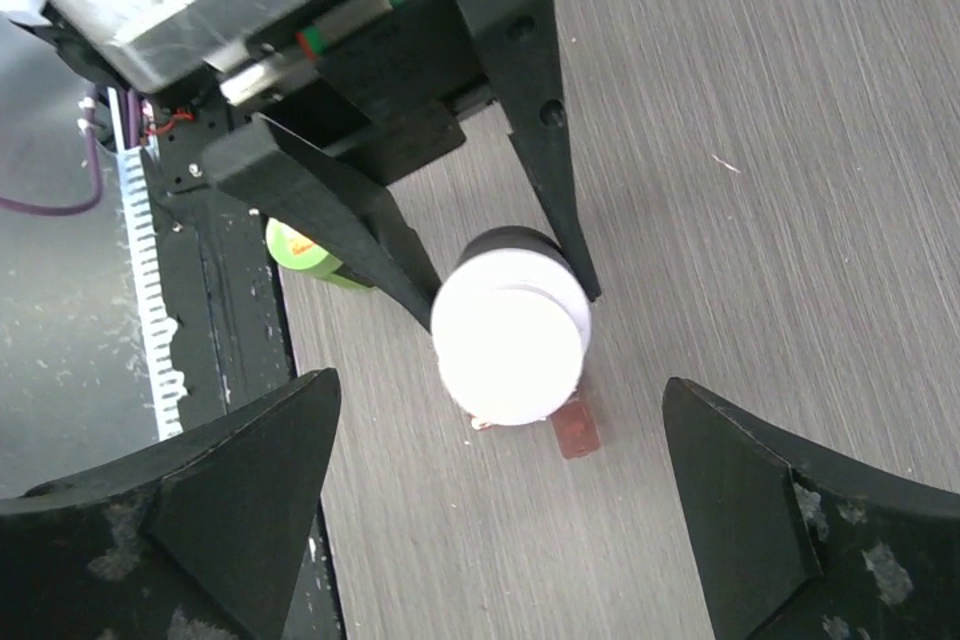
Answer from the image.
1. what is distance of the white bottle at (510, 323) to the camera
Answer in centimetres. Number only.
15.3
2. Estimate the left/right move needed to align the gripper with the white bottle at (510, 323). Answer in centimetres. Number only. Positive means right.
+0.4
